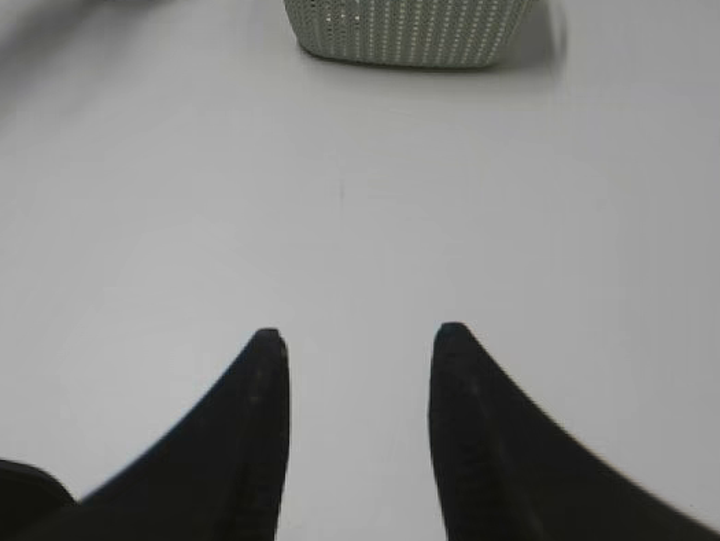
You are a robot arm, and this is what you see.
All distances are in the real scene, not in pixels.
Going straight from the spot at (672, 33) to the spot at (88, 294) covers 51 cm.
The spot at (285, 109) sits 50 cm from the camera.
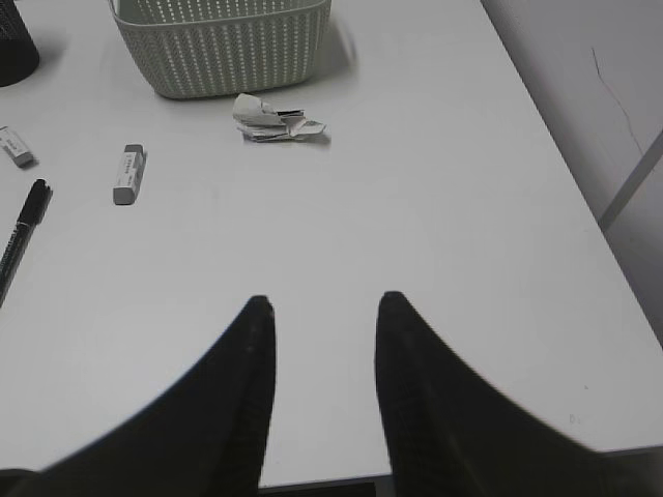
Going straight from the spot at (121, 98) to the spot at (20, 257) covers 20 cm.
The spot at (90, 318) sits 38 cm from the camera.
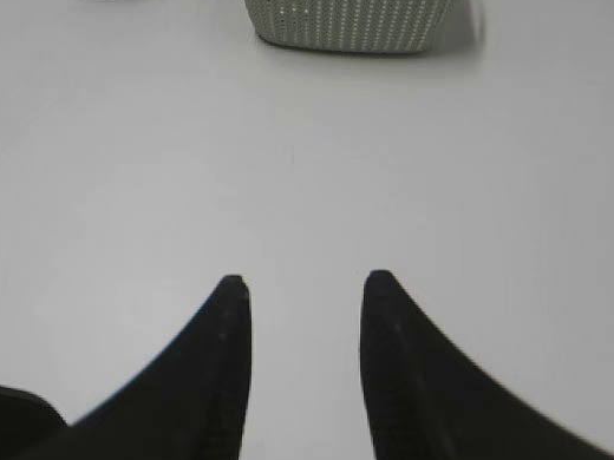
Going straight from the spot at (223, 54) to the spot at (443, 342) covers 48 cm.
The spot at (443, 342) sits 9 cm from the camera.
